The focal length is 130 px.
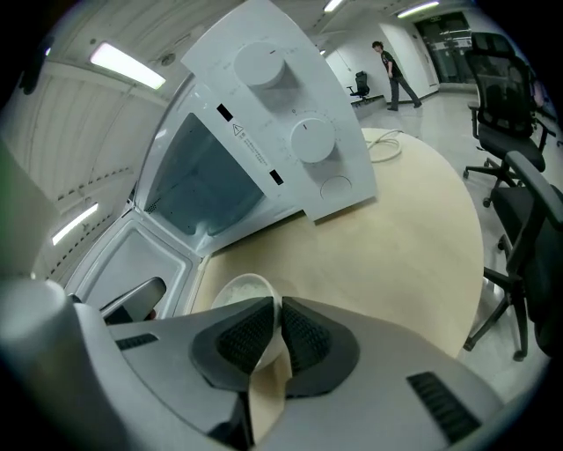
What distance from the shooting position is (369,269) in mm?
119

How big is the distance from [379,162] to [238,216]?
0.31 meters

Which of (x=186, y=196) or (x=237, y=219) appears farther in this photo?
(x=186, y=196)

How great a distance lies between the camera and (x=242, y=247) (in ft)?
0.96

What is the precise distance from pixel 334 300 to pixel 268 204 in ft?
0.59

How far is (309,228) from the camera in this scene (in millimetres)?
208

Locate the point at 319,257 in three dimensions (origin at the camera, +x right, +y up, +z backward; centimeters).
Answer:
(5.2, -3.3, -16.5)

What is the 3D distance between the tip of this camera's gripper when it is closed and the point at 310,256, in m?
0.09

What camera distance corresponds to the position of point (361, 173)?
124mm

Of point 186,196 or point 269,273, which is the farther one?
point 186,196

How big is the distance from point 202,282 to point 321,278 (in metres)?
0.31

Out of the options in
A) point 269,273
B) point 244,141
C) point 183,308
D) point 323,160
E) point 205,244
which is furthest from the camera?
point 205,244

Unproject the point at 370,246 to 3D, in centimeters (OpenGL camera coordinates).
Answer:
(10.3, -1.6, -13.2)

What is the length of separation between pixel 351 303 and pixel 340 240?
0.08 meters

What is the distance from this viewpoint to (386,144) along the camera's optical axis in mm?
216

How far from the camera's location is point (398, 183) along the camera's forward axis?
15.1 centimetres

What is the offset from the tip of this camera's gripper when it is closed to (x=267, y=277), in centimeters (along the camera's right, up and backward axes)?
(-1.0, -1.6, -9.1)

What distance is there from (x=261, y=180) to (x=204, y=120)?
10.8 cm

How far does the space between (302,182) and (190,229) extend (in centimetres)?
36.4

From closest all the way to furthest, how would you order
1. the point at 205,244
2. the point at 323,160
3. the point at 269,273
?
1. the point at 323,160
2. the point at 269,273
3. the point at 205,244

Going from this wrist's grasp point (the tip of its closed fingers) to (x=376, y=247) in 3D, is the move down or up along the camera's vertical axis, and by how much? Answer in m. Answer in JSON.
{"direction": "up", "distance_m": 0.037}

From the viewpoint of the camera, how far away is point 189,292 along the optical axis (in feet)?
0.94

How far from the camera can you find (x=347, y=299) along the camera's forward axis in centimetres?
11.5

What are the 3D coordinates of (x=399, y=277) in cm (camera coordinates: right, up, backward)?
(11.2, -4.2, -9.5)

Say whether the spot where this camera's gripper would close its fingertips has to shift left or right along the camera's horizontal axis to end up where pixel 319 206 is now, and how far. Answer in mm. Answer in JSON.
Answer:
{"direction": "right", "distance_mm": 59}

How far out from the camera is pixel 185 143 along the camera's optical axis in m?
0.17
